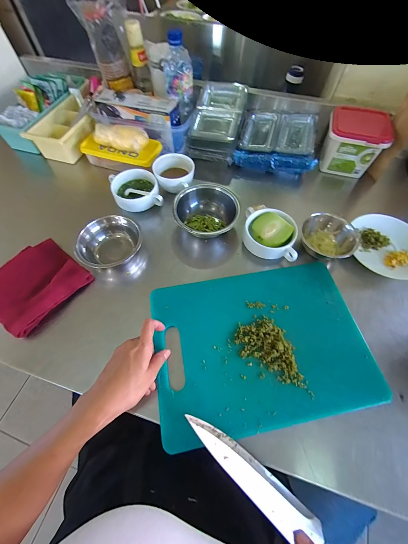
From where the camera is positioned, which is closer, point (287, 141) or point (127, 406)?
point (127, 406)

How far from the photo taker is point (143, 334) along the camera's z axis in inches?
12.92

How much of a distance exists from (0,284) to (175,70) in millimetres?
599

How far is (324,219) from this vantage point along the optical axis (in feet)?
1.444

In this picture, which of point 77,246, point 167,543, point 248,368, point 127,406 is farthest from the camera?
point 77,246

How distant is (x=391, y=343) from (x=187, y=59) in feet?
2.440

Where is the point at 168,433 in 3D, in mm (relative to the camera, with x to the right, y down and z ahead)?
(-50, 227, 316)

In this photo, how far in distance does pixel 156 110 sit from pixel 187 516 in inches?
29.78

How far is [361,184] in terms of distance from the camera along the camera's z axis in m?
0.605

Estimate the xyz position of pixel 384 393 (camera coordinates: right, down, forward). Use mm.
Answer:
(271, 183, 339)

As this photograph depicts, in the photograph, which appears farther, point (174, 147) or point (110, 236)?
point (174, 147)

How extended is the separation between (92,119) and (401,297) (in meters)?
0.844

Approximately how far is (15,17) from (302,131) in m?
2.384

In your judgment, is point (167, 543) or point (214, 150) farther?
point (214, 150)

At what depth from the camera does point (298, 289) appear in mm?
421

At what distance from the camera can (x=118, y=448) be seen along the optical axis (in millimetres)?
409

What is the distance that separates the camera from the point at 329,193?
0.676m

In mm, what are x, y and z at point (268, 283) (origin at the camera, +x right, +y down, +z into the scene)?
(124, 21, 428)

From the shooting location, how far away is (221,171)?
0.633 metres

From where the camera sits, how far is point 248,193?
130.1cm

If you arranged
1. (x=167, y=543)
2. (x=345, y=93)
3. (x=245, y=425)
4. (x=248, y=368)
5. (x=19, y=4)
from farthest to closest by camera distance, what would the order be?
(x=19, y=4) > (x=345, y=93) > (x=248, y=368) > (x=245, y=425) > (x=167, y=543)

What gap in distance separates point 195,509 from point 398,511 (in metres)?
0.265

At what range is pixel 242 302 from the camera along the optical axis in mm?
411
